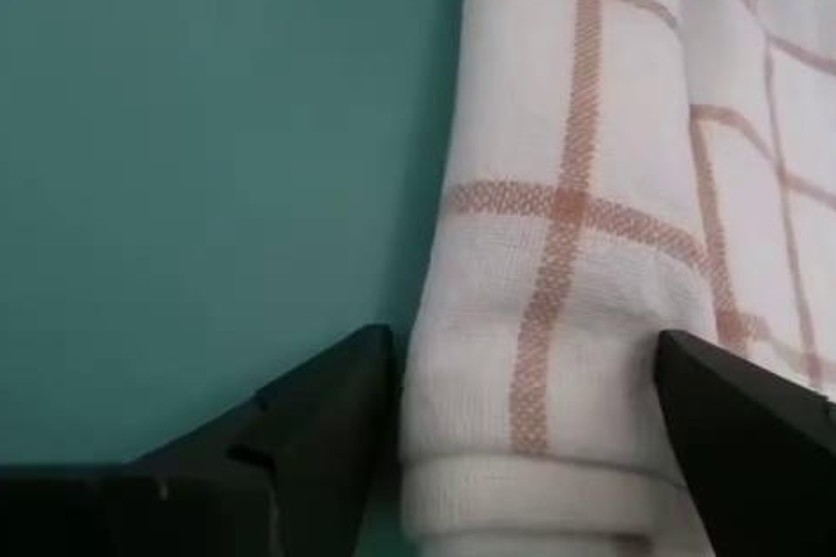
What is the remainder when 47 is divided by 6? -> The remainder is 5.
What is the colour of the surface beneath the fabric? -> The surface is teal.
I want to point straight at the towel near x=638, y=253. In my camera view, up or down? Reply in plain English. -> To be aimed dead at the towel near x=638, y=253, I should move in my camera view up.
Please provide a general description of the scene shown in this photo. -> A white cloth with a brownish-pink checked pattern lies in folds on a plain teal surface. Two dark gripper fingers extend into the view from the lower edge, one beside the cloth and the other over it.
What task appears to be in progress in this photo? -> The gripper appears to be handling or folding a piece of cloth.
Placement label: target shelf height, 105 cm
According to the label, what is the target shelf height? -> The target shelf height is 105 cm.
